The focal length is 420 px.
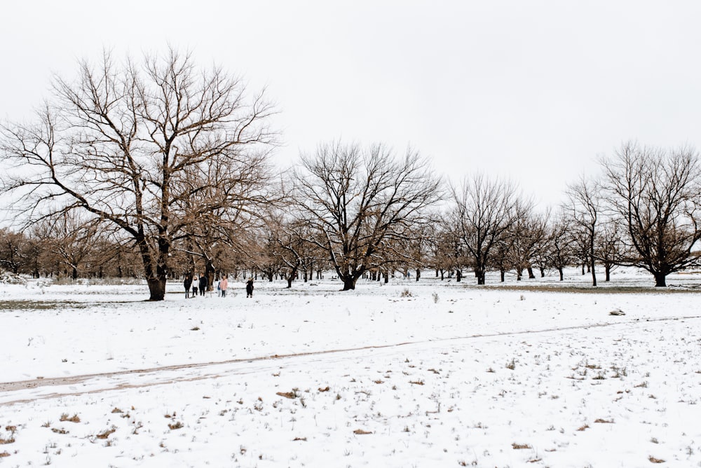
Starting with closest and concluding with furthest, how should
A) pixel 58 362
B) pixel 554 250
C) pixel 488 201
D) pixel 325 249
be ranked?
pixel 58 362, pixel 325 249, pixel 488 201, pixel 554 250

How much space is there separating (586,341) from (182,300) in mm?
20406

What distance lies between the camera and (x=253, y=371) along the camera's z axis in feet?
27.6

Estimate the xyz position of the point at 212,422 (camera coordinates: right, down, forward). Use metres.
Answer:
(-1.79, 2.43, 5.43)

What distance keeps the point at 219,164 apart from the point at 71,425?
20.2 meters

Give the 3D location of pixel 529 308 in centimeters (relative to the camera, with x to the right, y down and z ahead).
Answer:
(814, 340, 1912)

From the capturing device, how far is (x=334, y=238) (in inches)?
1394

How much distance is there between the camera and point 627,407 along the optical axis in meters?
5.87

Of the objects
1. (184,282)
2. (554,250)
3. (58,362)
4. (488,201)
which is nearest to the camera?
(58,362)

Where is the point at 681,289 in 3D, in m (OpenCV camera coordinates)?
(24.56, 4.13, 31.19)

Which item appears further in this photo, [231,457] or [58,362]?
[58,362]

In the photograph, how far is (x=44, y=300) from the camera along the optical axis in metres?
22.8

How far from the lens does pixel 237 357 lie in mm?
9922

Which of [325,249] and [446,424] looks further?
[325,249]

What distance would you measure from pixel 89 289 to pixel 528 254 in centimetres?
5068

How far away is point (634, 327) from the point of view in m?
14.0

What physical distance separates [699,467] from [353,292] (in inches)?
1024

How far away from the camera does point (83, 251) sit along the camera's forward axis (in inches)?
825

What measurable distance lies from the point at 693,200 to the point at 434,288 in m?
21.8

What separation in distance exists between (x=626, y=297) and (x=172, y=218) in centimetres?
2555

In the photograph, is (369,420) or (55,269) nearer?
(369,420)

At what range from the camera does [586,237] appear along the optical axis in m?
53.5

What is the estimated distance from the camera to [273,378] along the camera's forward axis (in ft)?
25.5
